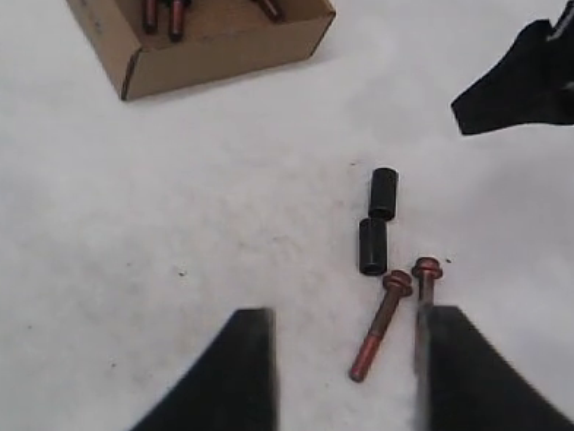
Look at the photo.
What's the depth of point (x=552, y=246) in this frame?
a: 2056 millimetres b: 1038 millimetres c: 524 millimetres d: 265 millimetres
c
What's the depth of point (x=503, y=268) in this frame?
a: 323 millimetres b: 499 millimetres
b
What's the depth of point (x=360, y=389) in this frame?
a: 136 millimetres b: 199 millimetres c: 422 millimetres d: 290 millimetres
c
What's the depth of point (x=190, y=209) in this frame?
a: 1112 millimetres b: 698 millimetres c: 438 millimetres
c
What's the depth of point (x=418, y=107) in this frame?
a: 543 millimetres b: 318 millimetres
a
